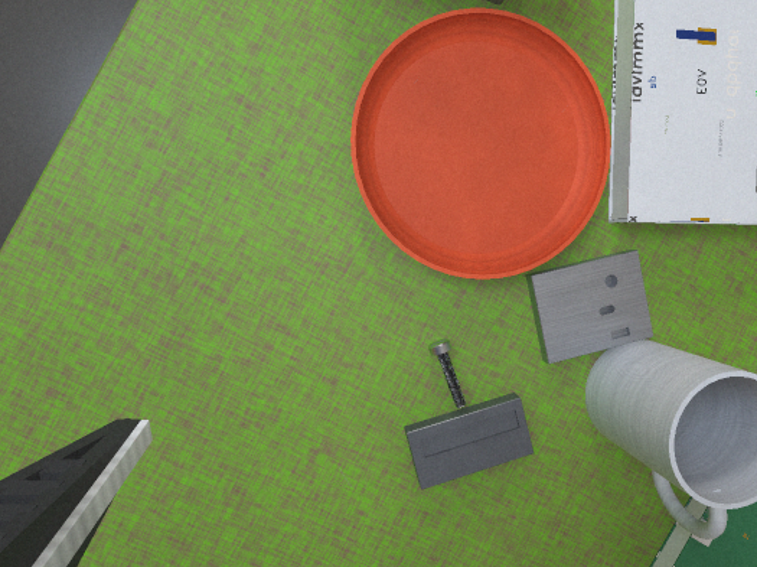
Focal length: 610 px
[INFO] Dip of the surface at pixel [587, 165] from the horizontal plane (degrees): 38 degrees
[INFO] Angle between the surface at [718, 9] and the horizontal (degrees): 0 degrees
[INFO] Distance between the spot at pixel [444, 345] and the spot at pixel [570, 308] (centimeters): 9.2 cm
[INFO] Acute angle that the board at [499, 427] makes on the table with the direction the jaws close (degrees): 15 degrees
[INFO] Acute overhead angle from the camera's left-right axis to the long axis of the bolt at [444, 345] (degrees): 70 degrees
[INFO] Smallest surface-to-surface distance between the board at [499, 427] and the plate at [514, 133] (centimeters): 8.4 cm
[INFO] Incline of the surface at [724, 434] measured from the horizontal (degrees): 90 degrees
